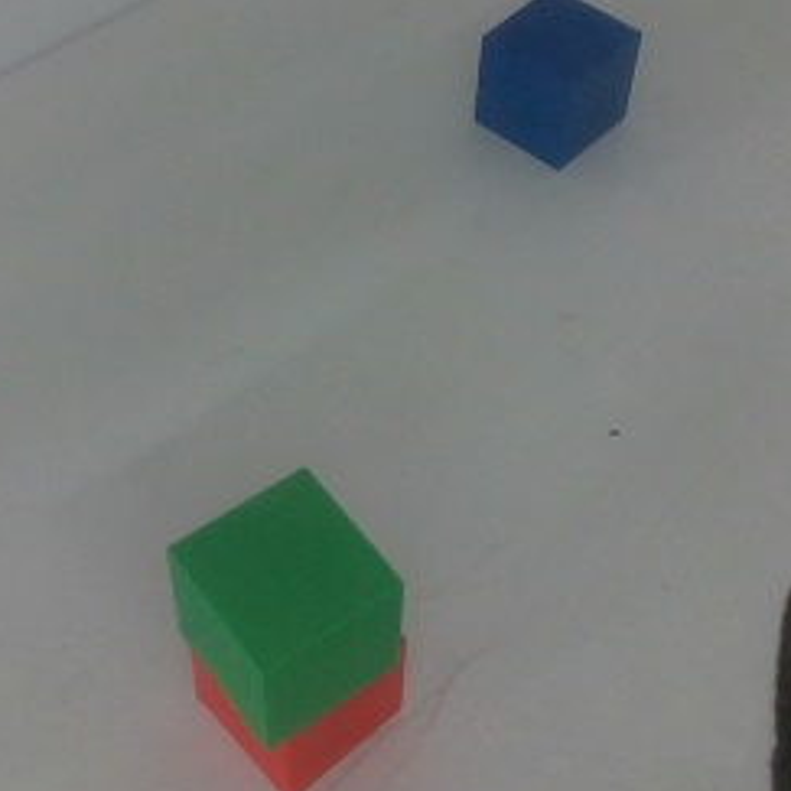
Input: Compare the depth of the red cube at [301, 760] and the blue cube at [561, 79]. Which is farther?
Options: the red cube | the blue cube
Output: the blue cube
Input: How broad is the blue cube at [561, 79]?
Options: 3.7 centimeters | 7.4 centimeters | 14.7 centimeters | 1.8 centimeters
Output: 7.4 centimeters
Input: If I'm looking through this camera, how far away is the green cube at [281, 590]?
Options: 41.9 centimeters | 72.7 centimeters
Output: 41.9 centimeters
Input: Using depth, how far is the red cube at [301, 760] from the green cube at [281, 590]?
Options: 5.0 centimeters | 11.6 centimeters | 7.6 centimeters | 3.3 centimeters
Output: 7.6 centimeters
